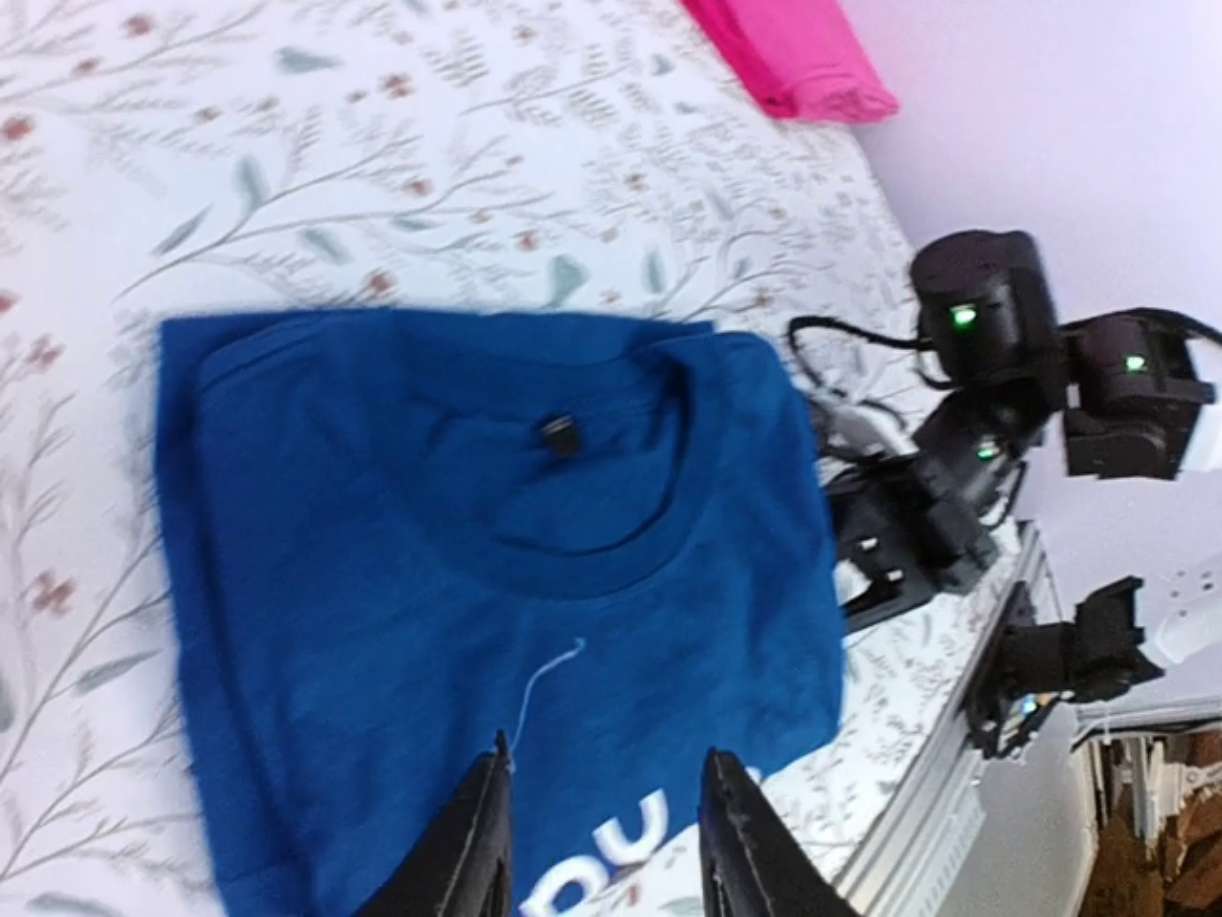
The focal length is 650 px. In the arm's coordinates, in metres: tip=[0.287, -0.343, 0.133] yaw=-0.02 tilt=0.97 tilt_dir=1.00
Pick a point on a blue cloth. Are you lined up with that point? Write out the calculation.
Blue cloth: at (392, 562)
Where the gripper would land if lowered vertically: (383, 718)
Error right in the picture ≈ -0.001 m
Error up in the picture ≈ 0.047 m
Picture right, in the arm's axes = (cos(yaw), sin(yaw)) = (cos(-0.02), sin(-0.02)) = (1.000, -0.020)
Picture up, in the arm's axes = (-sin(yaw), cos(yaw)) = (0.020, 1.000)
Move = error right × picture right + error up × picture up = -0.001 × (1.000, -0.020) + 0.047 × (0.020, 1.000) = (0.000, 0.047) m
Goal = tip + move = (0.287, -0.343) + (0.000, 0.047) = (0.287, -0.296) m
Length of the move = √(0.000² + 0.047²) = 0.047 m
Lined up (within 0.02 m)? 0.047 ≥ 0.02, so no
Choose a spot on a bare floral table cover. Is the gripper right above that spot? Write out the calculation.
Bare floral table cover: at (287, 153)
Where the gripper would land if lowered vertically: (383, 718)
Error right in the picture ≈ -0.062 m
Error up in the picture ≈ 0.203 m
Picture right, in the arm's axes = (cos(yaw), sin(yaw)) = (cos(-0.02), sin(-0.02)) = (1.000, -0.020)
Picture up, in the arm's axes = (-sin(yaw), cos(yaw)) = (0.020, 1.000)
Move = error right × picture right + error up × picture up = -0.062 × (1.000, -0.020) + 0.203 × (0.020, 1.000) = (-0.058, 0.204) m
Goal = tip + move = (0.287, -0.343) + (-0.058, 0.204) = (0.229, -0.139) m
Length of the move = √((-0.058)² + 0.204²) = 0.212 m
Lined up (within 0.02 m)? 0.212 ≥ 0.02, so no
